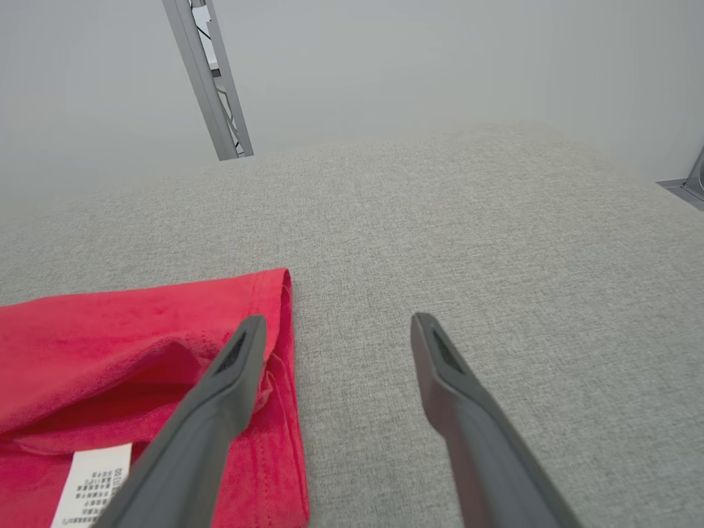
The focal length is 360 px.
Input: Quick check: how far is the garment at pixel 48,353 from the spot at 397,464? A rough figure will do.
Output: Close to 0.18 meters.
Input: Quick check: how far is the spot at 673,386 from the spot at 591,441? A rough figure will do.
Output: Close to 0.05 meters.
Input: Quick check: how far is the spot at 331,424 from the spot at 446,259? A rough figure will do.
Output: Close to 0.12 meters.
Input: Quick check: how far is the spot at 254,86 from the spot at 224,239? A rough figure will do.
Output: Close to 0.49 meters.
